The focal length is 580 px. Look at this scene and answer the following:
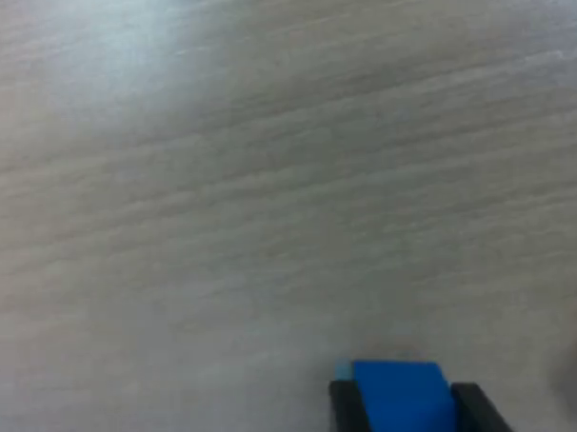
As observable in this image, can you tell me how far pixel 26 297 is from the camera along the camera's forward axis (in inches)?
7.55

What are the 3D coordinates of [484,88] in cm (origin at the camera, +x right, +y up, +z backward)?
(5.7, 3.8, -17.2)

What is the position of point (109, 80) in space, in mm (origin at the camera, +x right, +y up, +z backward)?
(-54, 41, -176)

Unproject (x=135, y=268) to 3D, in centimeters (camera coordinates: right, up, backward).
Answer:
(-4.9, -1.7, -18.8)

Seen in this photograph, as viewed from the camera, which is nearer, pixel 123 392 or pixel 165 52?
pixel 165 52

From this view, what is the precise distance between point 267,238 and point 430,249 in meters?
0.052

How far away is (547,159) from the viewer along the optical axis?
0.576 ft

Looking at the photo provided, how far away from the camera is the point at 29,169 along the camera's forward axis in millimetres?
183

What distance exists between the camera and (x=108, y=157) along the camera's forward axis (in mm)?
181

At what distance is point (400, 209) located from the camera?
0.592ft

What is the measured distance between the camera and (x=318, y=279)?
0.611 ft

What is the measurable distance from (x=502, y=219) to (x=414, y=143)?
0.036 m

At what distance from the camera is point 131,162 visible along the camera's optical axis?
18.1 cm

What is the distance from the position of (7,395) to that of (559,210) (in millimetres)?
189

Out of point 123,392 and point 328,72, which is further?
point 123,392

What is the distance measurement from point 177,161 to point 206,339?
5.9 centimetres

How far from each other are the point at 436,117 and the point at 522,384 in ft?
0.300

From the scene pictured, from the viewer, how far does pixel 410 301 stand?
186 millimetres

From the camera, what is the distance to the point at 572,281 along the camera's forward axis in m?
0.183

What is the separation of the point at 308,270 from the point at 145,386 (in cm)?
6.8
